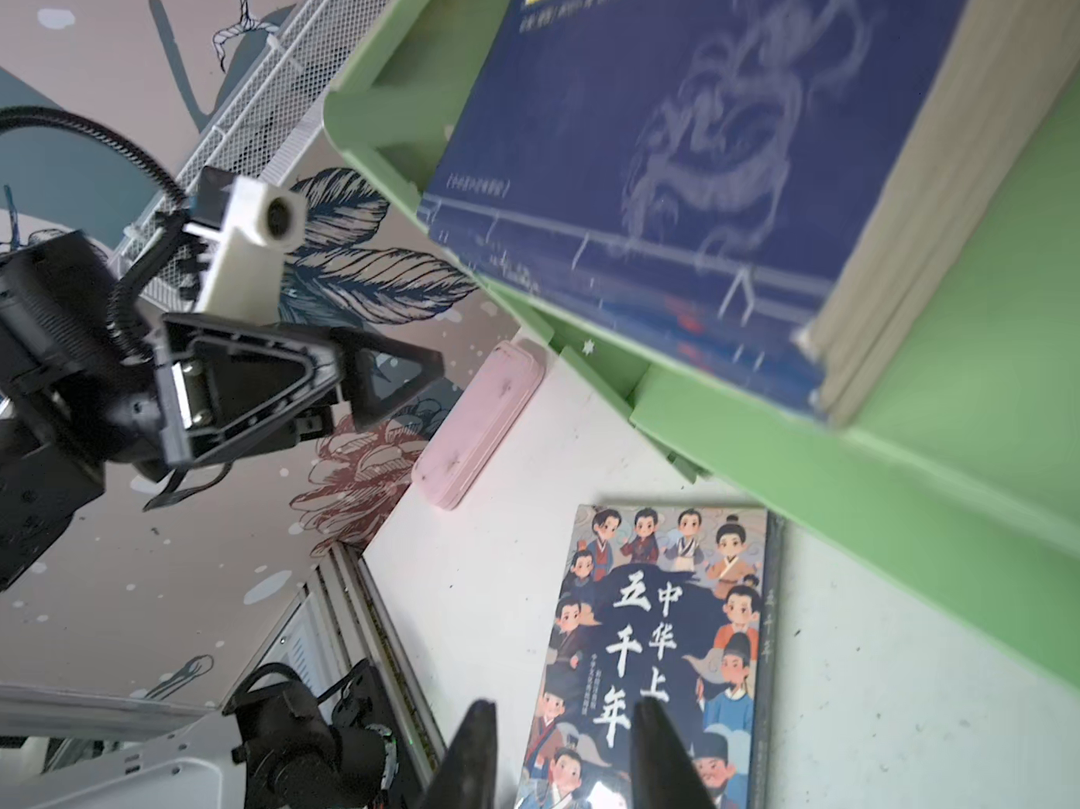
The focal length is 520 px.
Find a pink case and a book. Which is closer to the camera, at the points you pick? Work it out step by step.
Pink case: at (490, 404), depth ≈ 61.9 cm
Book: at (666, 601), depth ≈ 38.9 cm
Comparison: 38.9 < 61.9
Closer: book
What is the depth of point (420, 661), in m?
0.550
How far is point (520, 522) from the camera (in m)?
0.551
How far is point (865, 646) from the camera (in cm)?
32.7
